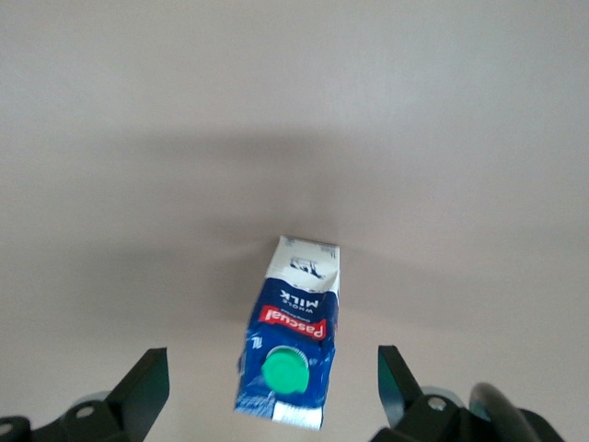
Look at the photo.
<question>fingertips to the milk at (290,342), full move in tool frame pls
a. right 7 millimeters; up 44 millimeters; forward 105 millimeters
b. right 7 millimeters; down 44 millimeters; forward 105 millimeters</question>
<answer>b</answer>
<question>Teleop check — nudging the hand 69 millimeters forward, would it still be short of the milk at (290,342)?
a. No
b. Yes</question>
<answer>b</answer>
